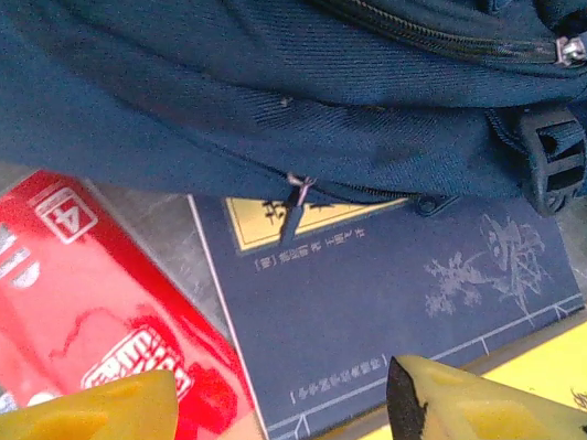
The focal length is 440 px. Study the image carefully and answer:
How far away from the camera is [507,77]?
0.479 feet

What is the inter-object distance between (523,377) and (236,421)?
0.457 ft

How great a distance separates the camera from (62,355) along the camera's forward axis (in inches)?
7.05

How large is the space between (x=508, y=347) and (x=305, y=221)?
0.403 feet

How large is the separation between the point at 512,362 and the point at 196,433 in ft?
0.503

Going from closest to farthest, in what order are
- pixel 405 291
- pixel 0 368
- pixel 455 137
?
pixel 455 137 → pixel 0 368 → pixel 405 291

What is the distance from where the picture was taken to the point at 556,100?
0.159 metres

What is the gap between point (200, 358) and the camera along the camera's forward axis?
0.193 metres

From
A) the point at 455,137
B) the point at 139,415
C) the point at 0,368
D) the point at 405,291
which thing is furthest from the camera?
the point at 405,291

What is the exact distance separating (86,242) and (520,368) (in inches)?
8.43

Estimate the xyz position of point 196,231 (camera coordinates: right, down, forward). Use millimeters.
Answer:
(-47, 5, 209)

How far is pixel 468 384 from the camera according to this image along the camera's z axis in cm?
7.8

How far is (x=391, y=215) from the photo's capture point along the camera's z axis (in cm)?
21.9

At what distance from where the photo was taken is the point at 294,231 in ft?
0.673

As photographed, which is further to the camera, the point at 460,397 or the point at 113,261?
the point at 113,261

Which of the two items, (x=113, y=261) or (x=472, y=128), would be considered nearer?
(x=472, y=128)

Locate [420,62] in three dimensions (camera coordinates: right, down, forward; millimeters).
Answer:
(38, -48, 132)

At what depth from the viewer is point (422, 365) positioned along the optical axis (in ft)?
0.285

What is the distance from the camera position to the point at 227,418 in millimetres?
190

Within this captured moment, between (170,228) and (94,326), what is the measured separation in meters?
0.055

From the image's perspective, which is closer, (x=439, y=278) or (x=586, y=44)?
(x=586, y=44)

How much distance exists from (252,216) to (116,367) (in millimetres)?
89

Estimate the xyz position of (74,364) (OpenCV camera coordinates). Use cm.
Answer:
(-9.3, 6.1, 17.9)
